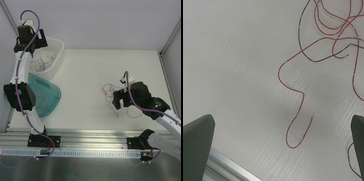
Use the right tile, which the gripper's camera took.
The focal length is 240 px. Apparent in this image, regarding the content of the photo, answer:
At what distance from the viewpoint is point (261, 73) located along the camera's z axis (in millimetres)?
353

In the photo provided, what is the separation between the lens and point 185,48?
370mm

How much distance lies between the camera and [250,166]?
13.87 inches

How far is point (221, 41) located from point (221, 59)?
2.6 centimetres

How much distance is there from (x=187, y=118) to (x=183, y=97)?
33mm

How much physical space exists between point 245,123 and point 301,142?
8.6 centimetres

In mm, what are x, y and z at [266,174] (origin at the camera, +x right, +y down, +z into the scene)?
(-9, 122, 349)

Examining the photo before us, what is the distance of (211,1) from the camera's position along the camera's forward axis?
367mm

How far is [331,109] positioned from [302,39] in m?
0.11

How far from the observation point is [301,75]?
346 millimetres

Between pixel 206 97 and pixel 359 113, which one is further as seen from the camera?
pixel 206 97

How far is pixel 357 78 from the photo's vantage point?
0.34 metres

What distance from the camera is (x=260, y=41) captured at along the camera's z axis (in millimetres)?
355

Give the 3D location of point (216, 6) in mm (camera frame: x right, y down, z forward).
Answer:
(-85, -127, 366)

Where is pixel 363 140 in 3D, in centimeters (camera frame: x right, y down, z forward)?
(4.9, 2.7, 12.9)

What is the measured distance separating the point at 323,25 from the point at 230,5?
14.2 cm

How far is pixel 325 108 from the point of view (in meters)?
0.34

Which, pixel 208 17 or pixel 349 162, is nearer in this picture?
pixel 349 162

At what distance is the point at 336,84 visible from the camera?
0.34 metres

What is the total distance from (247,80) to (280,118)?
7.4 cm
